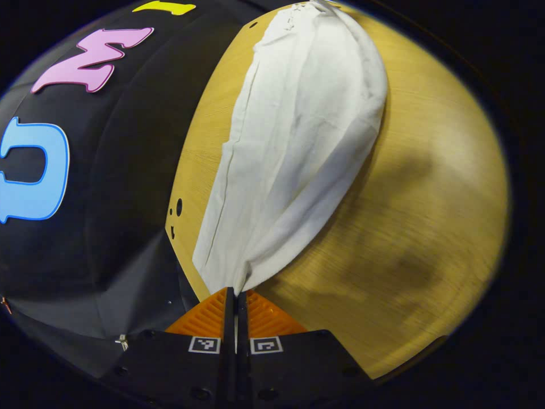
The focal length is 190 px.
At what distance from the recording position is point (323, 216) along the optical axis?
14.9 cm

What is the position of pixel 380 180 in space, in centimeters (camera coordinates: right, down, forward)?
(9.1, -2.2, 13.0)

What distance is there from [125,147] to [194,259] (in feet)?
1.322

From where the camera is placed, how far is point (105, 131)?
28.3 centimetres

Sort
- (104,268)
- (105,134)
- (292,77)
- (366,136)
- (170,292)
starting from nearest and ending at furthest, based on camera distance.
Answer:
(366,136), (292,77), (105,134), (104,268), (170,292)

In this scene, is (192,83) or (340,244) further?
(192,83)

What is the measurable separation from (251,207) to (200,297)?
0.245 metres

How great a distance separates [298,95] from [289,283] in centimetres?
24.4

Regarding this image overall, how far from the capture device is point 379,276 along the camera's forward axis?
0.385 feet

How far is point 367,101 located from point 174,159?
59.3cm

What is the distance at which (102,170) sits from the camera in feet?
1.049

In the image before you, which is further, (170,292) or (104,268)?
(170,292)

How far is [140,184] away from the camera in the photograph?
454 millimetres

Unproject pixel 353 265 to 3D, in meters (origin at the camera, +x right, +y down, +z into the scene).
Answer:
(0.071, 0.057, 0.135)

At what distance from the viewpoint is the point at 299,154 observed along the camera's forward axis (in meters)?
0.175

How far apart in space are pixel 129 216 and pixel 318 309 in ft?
1.938

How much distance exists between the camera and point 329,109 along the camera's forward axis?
0.155 meters

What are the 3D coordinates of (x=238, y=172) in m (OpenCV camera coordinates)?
(-0.051, -0.056, 0.272)

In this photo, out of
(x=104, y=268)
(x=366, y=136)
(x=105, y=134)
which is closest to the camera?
(x=366, y=136)

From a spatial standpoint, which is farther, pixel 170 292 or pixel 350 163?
pixel 170 292

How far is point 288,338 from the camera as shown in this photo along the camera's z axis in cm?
6.8

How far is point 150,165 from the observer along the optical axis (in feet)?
1.512
